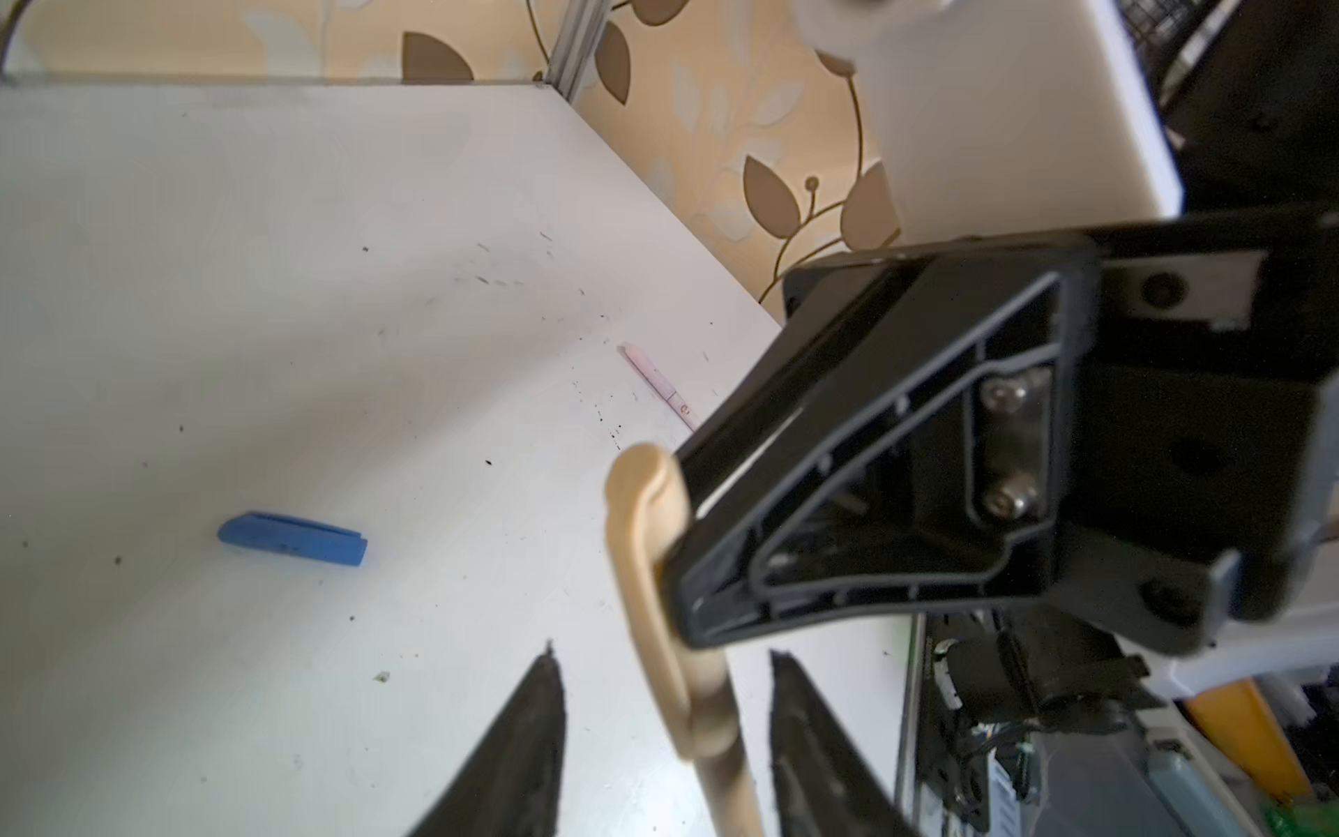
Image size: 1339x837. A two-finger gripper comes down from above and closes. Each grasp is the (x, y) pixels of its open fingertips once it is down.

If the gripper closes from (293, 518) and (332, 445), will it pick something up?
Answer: No

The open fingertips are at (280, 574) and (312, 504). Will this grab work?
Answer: Yes

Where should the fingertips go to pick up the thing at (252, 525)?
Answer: [[282, 580], [320, 501]]

